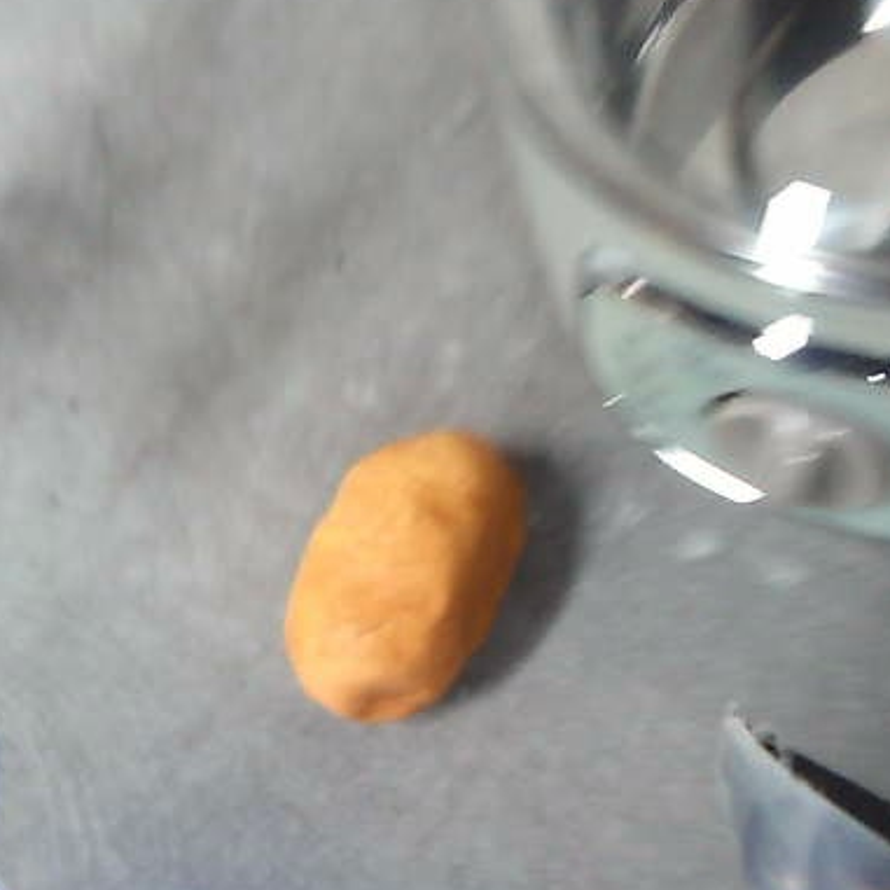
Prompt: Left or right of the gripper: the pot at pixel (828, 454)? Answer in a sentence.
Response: From the hand's current position, the pot at pixel (828, 454) is to the right.

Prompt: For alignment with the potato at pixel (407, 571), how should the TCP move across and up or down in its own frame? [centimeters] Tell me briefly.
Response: Move 0.7 centimeters to the right and 4.0 centimeters down.

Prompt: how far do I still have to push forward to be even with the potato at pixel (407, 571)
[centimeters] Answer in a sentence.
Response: The along-axis distance from the fingertips to the potato at pixel (407, 571) works out to 16.1 centimeters.

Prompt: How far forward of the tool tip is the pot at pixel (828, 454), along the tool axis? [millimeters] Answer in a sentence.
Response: To be level with the pot at pixel (828, 454), the gripper must still advance 101 millimeters.

